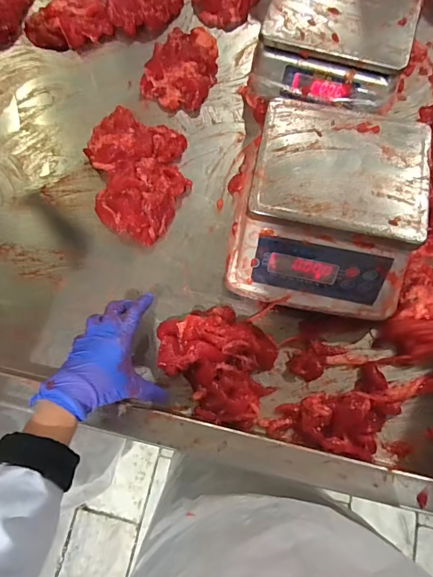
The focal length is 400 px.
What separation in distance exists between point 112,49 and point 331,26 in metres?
0.394

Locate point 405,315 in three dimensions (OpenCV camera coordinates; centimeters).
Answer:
(26.3, 3.8, 56.4)

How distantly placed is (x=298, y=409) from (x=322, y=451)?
0.057m

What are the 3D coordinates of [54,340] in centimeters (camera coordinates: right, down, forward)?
(-22.4, 7.3, 56.1)

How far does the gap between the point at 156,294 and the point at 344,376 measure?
286 mm

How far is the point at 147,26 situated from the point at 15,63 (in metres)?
0.250

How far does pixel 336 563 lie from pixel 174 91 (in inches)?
27.13

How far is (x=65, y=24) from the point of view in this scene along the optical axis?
72.3 cm

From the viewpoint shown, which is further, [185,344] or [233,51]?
[233,51]

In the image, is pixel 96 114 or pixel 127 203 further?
pixel 96 114

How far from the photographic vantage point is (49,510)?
1.165 ft

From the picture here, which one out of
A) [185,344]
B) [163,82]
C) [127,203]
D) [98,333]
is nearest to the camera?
[98,333]

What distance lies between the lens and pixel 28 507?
1.112 ft

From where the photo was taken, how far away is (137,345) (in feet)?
1.839

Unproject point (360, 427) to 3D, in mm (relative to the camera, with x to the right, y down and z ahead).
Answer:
(183, 176, 512)

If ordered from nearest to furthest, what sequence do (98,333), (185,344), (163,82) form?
(98,333), (185,344), (163,82)

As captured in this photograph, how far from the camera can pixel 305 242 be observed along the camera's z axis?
496mm

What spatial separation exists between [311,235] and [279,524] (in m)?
0.305

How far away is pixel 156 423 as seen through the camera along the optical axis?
0.496m

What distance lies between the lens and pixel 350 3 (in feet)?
2.045

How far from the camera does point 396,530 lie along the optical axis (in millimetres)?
1193

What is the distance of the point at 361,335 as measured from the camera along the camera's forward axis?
1.867 feet

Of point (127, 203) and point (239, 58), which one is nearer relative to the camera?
point (127, 203)
